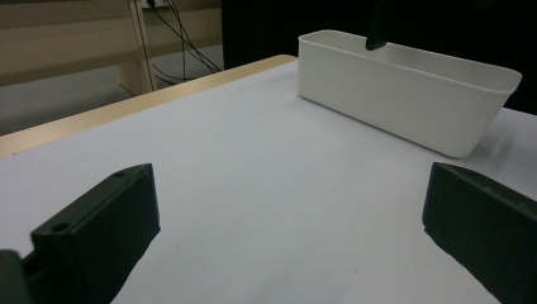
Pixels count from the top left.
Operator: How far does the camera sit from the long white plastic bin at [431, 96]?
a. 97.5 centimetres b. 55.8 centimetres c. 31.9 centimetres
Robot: c. 31.9 centimetres
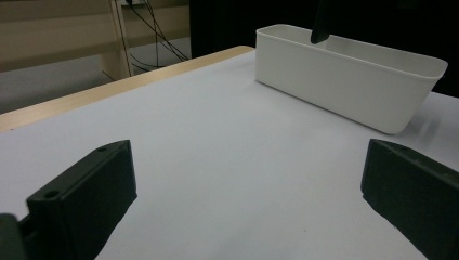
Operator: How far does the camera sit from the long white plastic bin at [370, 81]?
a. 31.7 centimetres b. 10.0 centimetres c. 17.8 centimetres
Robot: a. 31.7 centimetres
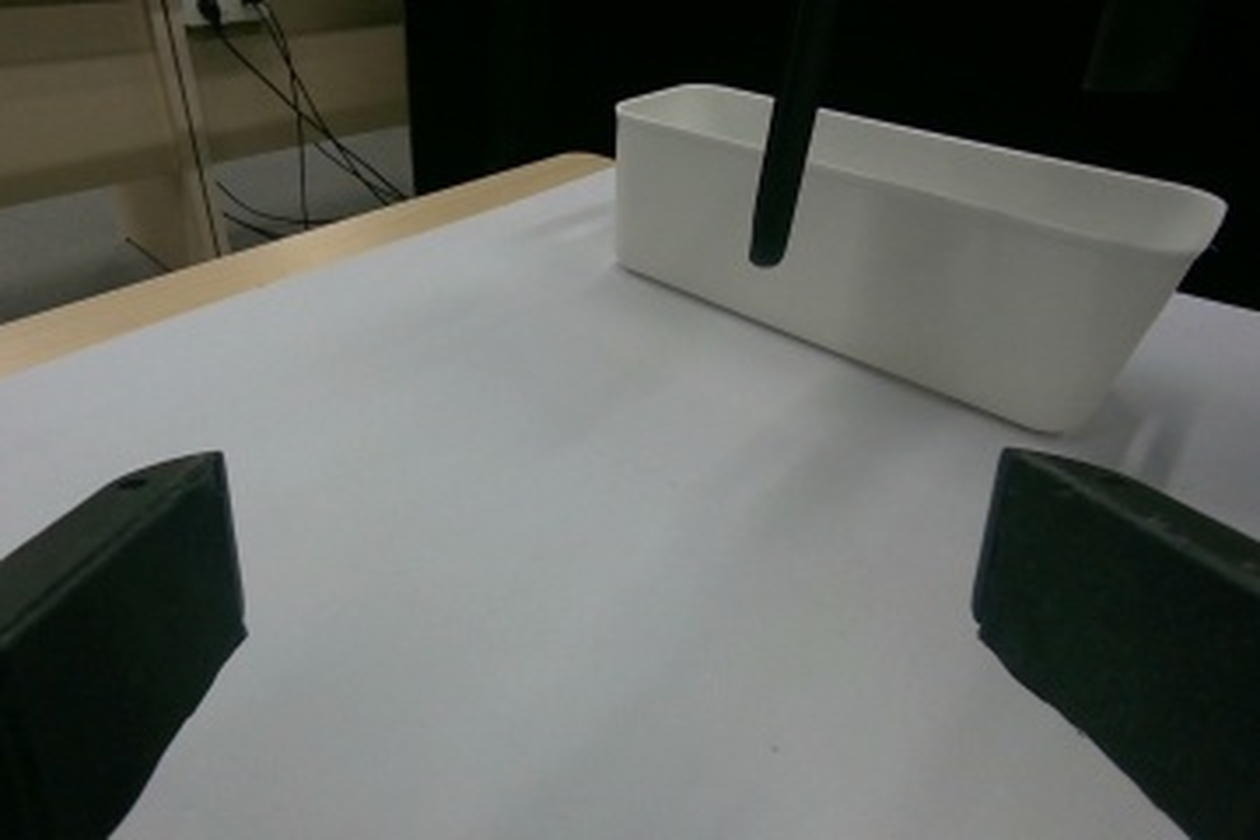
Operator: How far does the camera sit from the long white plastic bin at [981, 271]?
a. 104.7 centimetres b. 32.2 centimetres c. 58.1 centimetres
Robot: b. 32.2 centimetres
